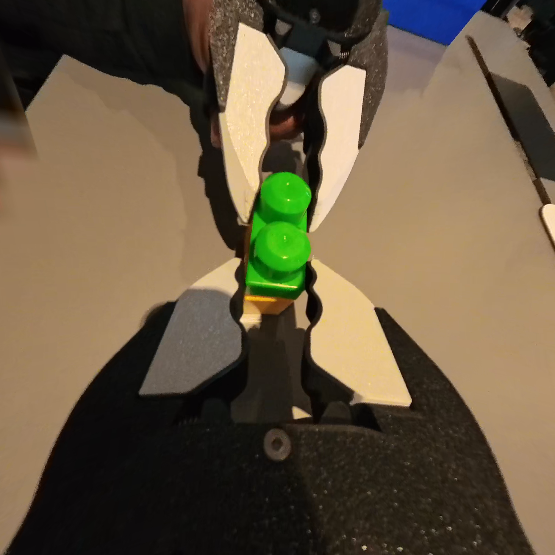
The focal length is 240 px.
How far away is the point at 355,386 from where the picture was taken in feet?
0.209

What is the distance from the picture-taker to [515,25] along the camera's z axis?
9.283 feet

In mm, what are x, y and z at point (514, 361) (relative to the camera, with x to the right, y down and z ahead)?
(218, 78, 223)

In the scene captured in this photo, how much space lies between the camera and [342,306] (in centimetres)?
9.0

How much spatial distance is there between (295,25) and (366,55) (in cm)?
4.2

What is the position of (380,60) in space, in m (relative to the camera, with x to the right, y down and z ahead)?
(0.058, -0.123, 0.136)

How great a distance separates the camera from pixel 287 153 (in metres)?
0.249

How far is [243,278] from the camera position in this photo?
0.124 metres

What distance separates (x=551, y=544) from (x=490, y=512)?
0.817 ft

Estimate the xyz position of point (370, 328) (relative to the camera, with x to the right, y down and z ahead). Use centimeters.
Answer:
(3.1, 1.7, 8.1)

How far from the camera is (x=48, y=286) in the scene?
15.3 centimetres

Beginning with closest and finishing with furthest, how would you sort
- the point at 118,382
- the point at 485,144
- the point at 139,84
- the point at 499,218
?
the point at 118,382
the point at 139,84
the point at 499,218
the point at 485,144

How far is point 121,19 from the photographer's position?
20.1 centimetres

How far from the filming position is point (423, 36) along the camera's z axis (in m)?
0.434

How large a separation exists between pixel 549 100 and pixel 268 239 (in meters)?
0.718

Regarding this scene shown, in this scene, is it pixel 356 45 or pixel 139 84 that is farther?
pixel 139 84

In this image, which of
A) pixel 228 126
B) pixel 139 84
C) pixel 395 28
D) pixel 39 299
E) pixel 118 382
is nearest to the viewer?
pixel 118 382

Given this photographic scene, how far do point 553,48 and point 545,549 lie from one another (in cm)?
301.0

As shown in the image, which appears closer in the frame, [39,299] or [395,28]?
[39,299]

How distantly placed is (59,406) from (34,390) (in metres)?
0.016

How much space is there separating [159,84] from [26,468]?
315mm

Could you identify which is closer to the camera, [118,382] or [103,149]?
[118,382]

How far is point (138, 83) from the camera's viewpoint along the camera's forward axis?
234 mm
